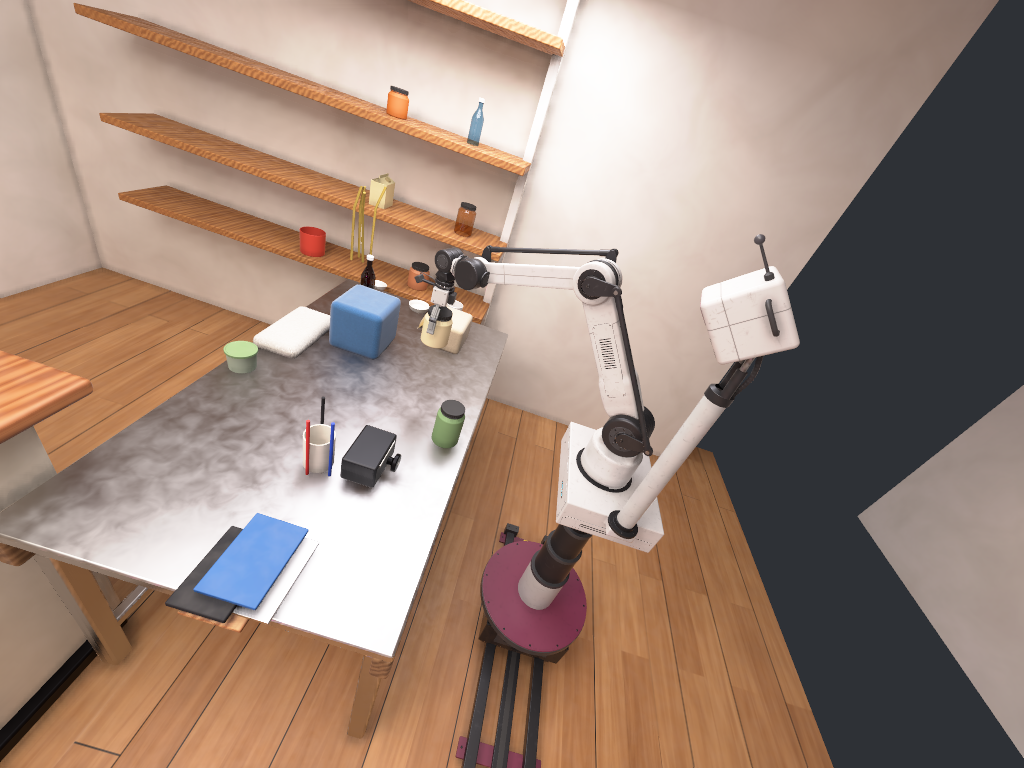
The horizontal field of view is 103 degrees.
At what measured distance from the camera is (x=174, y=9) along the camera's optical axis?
6.965ft

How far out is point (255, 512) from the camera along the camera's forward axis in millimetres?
1102

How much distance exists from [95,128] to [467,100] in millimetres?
2351

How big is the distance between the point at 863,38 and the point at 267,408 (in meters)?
2.91

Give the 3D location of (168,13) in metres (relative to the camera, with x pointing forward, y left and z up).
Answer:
(2.136, 1.794, 1.935)

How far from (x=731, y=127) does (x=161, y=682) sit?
330.3 cm

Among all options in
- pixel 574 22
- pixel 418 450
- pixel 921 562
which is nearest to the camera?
pixel 418 450

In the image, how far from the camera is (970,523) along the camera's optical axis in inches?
103.92

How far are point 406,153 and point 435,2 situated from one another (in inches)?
29.41

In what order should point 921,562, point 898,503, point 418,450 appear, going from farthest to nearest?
1. point 898,503
2. point 921,562
3. point 418,450

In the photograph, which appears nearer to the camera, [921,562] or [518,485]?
[518,485]

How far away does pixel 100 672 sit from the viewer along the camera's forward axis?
1.36m

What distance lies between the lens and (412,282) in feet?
8.03

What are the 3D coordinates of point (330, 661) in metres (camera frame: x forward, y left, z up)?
(1.569, 0.696, -1.064)

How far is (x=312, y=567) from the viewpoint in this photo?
1034 mm

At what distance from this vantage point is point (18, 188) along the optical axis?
242.6 cm

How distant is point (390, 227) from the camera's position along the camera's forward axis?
2.57 metres

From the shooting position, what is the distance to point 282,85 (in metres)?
1.93

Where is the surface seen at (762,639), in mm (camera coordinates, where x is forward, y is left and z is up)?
(2202, -1349, -1376)

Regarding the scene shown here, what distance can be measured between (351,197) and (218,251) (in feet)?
4.29

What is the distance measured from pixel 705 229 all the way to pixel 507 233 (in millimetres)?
1121

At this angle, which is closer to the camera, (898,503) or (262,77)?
(262,77)

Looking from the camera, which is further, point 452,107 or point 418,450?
point 452,107
